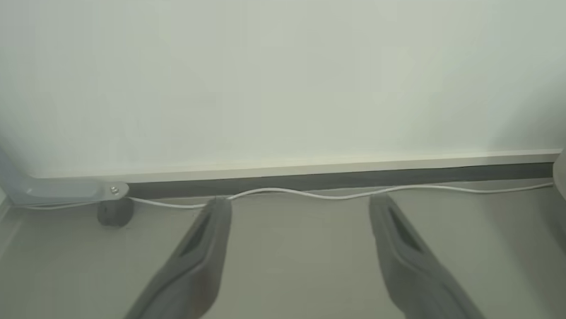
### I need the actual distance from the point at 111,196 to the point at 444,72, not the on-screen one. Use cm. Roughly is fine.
It comes to 63 cm.

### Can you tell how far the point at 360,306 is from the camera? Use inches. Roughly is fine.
20 in.

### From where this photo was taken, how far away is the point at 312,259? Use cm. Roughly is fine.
About 59 cm.

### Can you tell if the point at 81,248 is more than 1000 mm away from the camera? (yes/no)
No.

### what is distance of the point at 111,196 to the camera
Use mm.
The point at 111,196 sits about 656 mm away.

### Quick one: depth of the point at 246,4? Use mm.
Around 487 mm.

